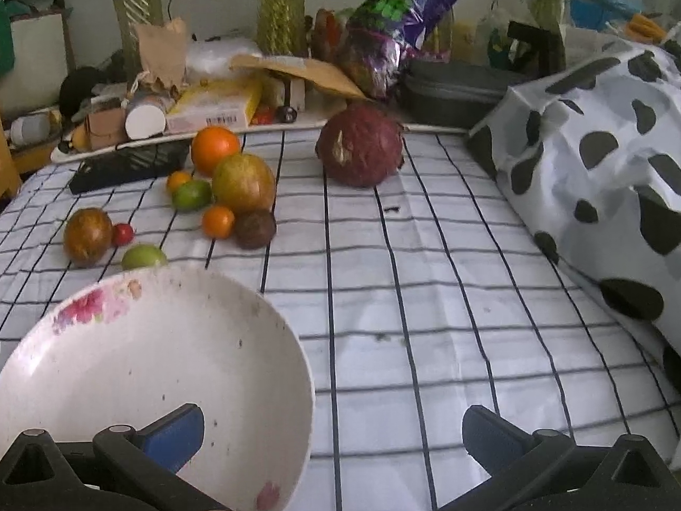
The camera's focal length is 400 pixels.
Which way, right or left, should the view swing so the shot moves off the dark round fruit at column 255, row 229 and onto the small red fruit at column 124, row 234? Left
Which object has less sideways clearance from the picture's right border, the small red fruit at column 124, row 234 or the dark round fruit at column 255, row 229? The dark round fruit
